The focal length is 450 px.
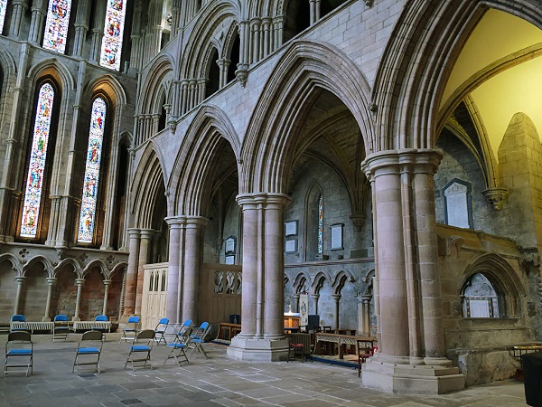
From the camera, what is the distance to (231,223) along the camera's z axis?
23922 millimetres

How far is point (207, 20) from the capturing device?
15.6m

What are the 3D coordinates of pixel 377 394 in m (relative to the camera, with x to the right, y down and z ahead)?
(1.59, 2.86, 6.80)

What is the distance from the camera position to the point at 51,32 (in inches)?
774

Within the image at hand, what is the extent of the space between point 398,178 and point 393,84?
1782mm

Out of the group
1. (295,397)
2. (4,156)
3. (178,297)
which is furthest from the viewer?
(4,156)

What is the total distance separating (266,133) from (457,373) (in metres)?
7.16

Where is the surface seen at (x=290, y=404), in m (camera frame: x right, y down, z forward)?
(0.26, 2.68, 6.07)

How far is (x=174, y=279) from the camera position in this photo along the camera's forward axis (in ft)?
47.1

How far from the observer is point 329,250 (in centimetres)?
1838

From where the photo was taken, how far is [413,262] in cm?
762

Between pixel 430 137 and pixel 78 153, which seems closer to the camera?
pixel 430 137

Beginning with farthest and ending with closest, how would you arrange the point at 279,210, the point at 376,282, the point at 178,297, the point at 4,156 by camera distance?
the point at 4,156
the point at 178,297
the point at 279,210
the point at 376,282

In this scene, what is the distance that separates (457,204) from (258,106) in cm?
645

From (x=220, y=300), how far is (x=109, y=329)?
18.2ft

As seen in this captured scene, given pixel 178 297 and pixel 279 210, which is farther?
pixel 178 297

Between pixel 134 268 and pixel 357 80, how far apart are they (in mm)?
12872

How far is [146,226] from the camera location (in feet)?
62.3

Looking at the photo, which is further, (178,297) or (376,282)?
(178,297)

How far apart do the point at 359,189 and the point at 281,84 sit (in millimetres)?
7206

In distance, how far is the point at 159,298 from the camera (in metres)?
15.6

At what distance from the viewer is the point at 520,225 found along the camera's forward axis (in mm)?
11367

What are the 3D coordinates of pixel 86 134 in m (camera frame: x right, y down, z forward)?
(-7.94, -2.97, 19.53)
